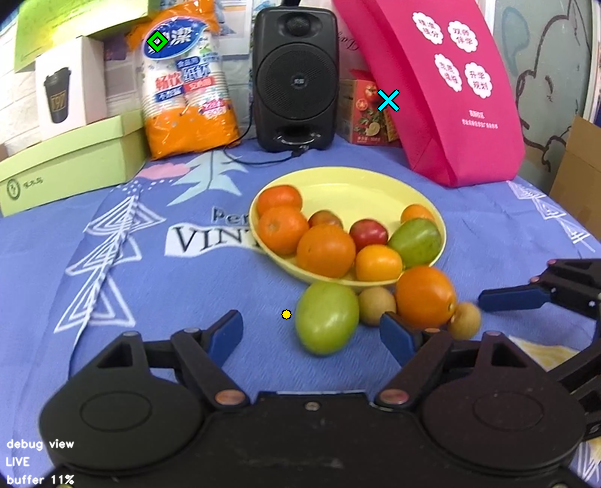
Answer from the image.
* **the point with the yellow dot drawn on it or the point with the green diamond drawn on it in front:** The point with the yellow dot drawn on it
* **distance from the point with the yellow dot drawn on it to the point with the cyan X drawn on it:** 34.8 cm
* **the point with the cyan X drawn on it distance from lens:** 36.5 cm
